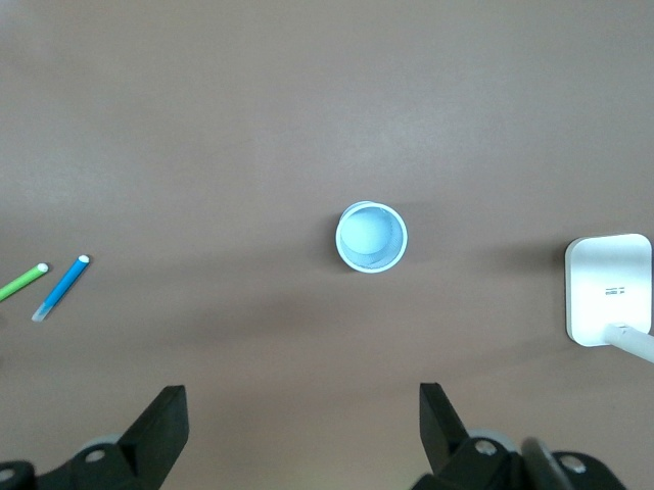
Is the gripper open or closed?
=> The gripper is open.
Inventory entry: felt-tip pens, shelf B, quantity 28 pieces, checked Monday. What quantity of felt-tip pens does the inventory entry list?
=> 28 pieces
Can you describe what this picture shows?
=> A plain greyish-brown surface holds a pale blue cup, a green and a blue marker, and a white device with a rounded arm, with dark gripper fingers at the bottom edge.
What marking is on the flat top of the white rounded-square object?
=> Small dark printed marks
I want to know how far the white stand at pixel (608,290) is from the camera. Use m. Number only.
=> 0.583
